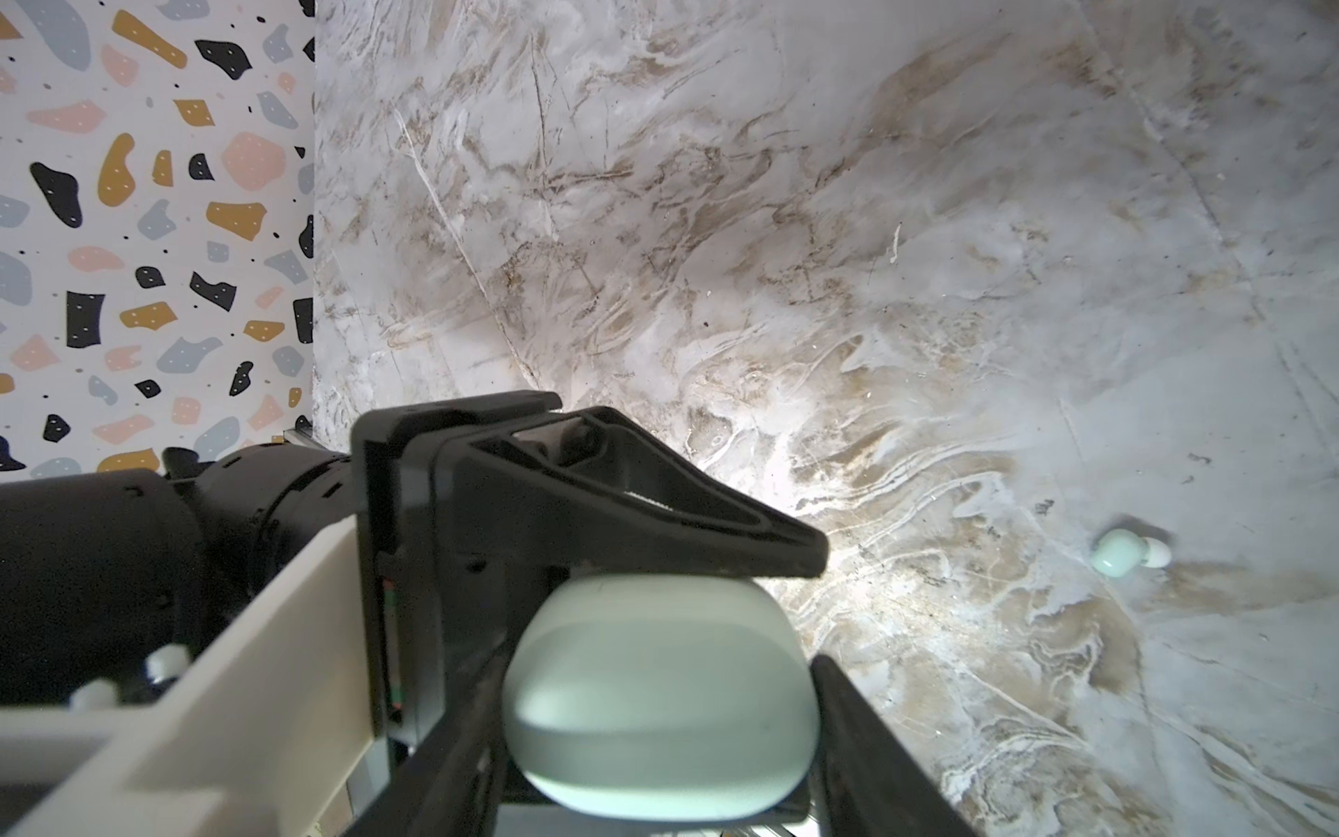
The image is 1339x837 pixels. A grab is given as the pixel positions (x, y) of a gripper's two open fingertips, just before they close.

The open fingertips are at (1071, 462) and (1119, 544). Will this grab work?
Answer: No

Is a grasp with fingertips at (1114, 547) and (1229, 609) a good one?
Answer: No

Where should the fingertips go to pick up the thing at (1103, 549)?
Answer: [[1104, 503], [1140, 589]]

